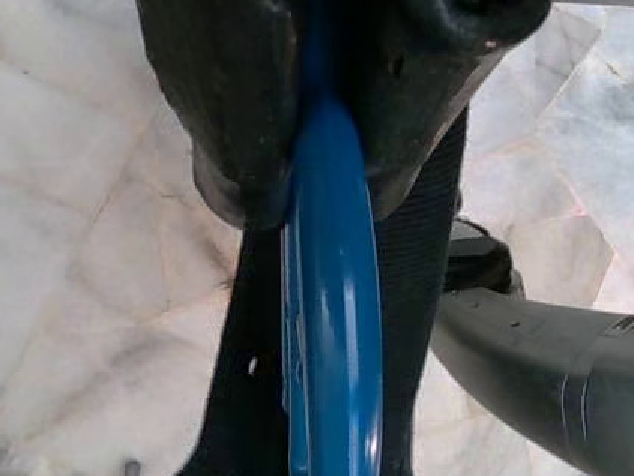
Input: What's the camera depth reading for the spot at pixel x=32, y=86?
Output: 77.6 cm.
Input: For the log: distance between the spot at pixel x=78, y=472 and the spot at pixel x=346, y=367?
Output: 106.7 cm.
Input: What distance separates the spot at pixel x=129, y=222 from the camera?
Output: 85.1 cm.
Input: Range to the spot at pixel x=346, y=367?
Output: 6.7 cm.
Input: In this picture, how far from the camera is the spot at pixel x=90, y=110?
Output: 79.6 cm.
Input: How far away from the viewer does the spot at pixel x=552, y=153 sit?
Output: 91.3 cm.
Input: Can you tell how far the spot at pixel x=108, y=328 is from the camera?
Output: 89.6 cm.
